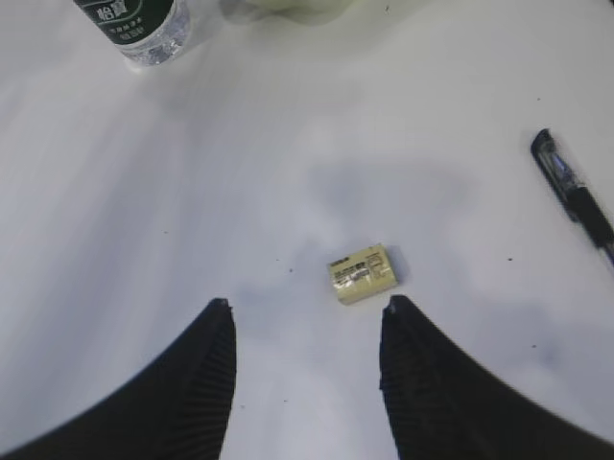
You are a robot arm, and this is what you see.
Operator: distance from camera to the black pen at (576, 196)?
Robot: 23.2 centimetres
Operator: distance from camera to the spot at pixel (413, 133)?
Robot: 28.5 centimetres
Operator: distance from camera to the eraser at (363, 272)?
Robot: 24.6 centimetres
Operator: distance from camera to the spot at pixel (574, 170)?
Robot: 24.6 centimetres
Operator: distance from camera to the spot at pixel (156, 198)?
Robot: 33.0 centimetres
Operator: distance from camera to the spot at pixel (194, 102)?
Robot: 35.9 centimetres
